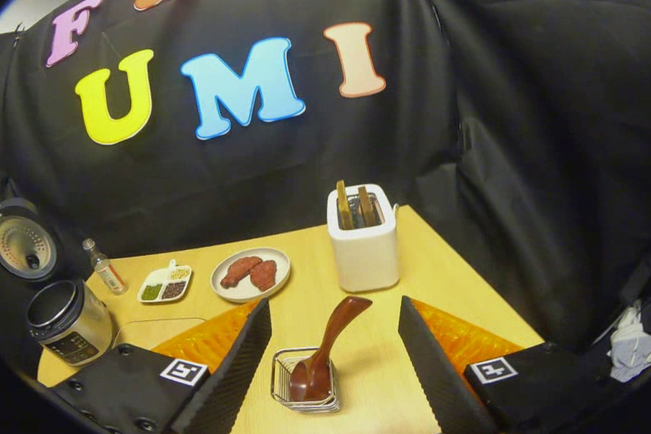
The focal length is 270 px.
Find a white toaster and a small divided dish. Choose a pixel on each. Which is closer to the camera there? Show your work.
White toaster: pixel (364, 236), depth ≈ 45.7 cm
Small divided dish: pixel (165, 283), depth ≈ 59.1 cm
Depths: 45.7 < 59.1
Answer: white toaster
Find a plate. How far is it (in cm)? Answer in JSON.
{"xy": [226, 293], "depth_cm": 55.2}
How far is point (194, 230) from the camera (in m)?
0.858
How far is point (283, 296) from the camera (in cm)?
53.7
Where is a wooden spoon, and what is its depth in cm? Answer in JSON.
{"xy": [324, 353], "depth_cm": 26.6}
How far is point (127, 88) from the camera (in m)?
0.617
